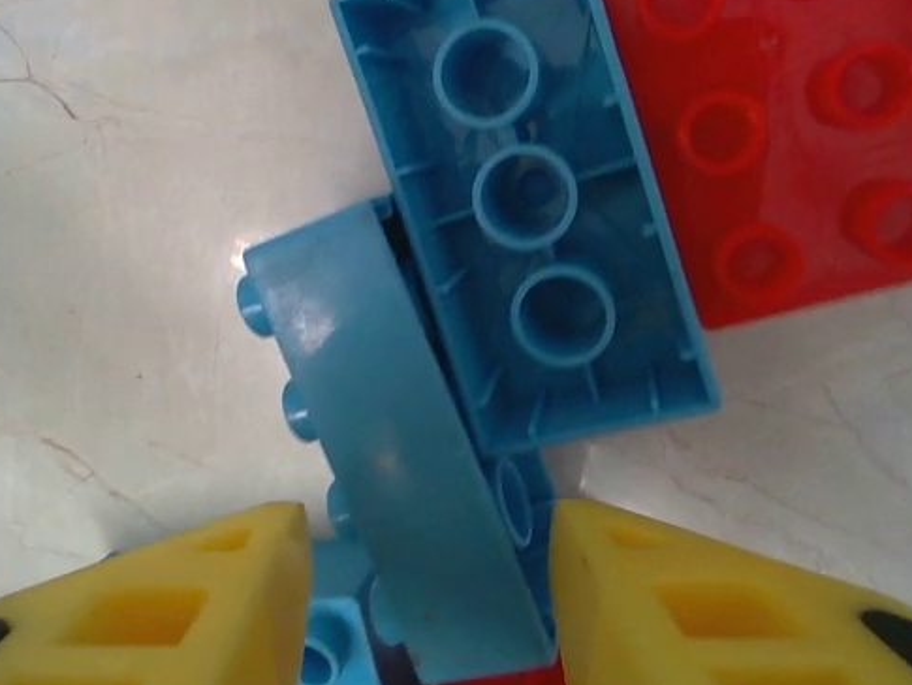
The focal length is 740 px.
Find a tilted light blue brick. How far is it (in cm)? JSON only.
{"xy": [388, 446], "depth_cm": 9.3}
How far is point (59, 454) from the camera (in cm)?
14.9
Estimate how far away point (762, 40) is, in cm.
8.5
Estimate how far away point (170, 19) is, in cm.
12.5
